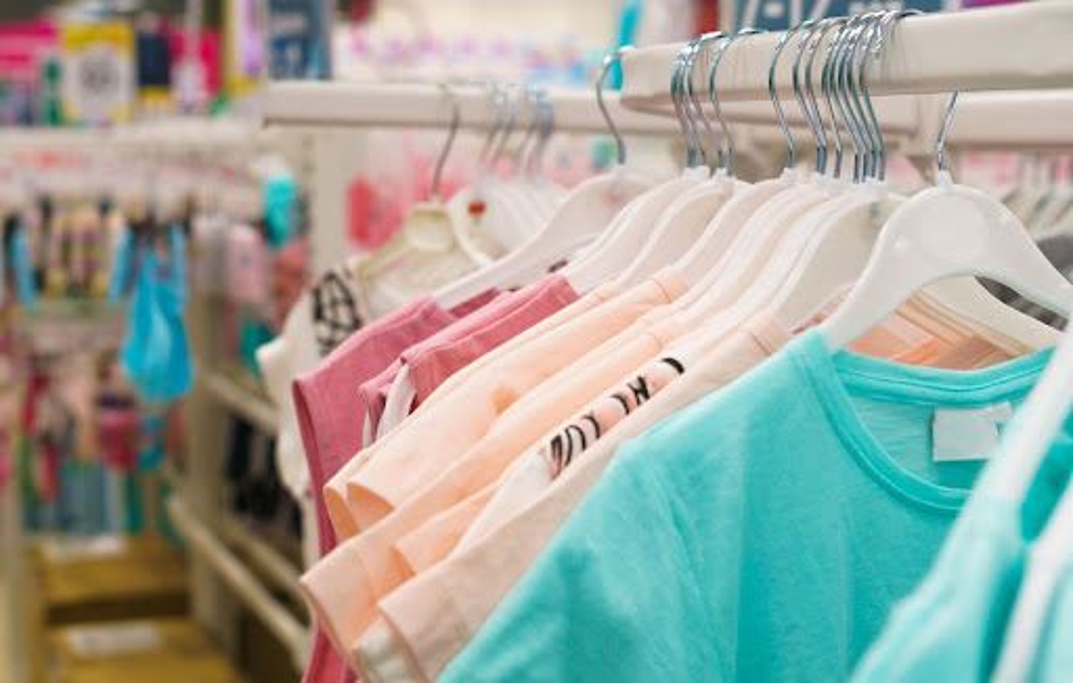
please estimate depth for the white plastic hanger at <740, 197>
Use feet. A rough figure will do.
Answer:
5
